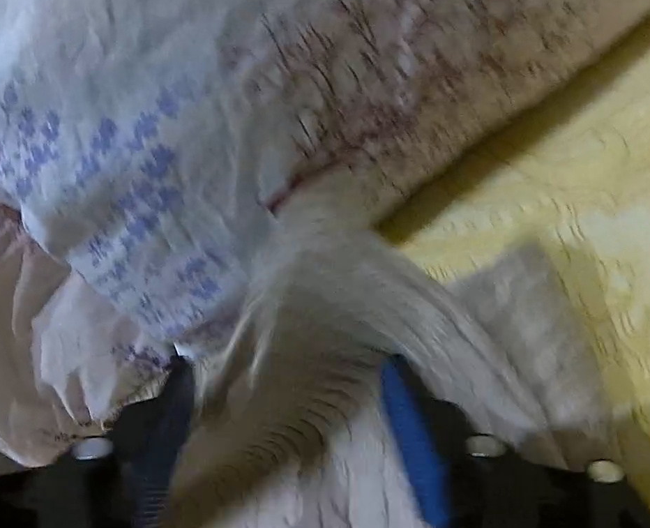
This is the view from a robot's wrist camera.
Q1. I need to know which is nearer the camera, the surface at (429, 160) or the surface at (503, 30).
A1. surface at (503, 30)

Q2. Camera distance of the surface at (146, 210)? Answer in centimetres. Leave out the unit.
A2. 16

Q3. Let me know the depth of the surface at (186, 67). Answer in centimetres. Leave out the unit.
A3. 11

